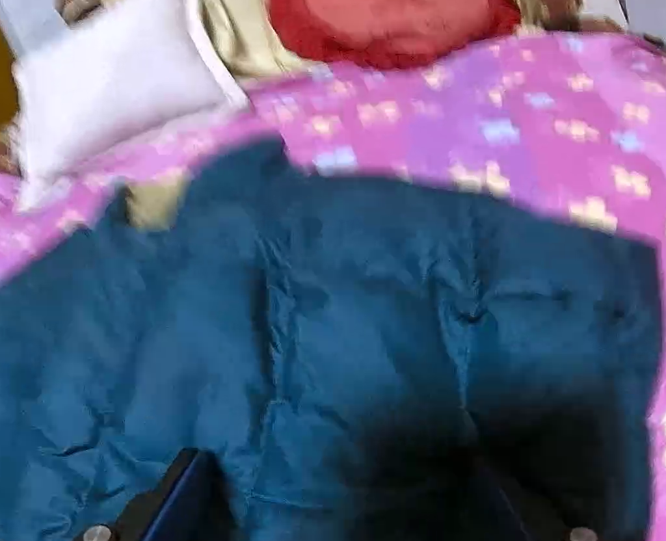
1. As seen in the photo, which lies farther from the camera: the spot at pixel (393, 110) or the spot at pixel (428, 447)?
That's the spot at pixel (393, 110).
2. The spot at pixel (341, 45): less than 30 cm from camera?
No
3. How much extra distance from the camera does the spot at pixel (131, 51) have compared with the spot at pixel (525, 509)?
That's about 45.6 cm.
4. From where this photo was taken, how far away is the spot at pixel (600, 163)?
27.7 cm, roughly.
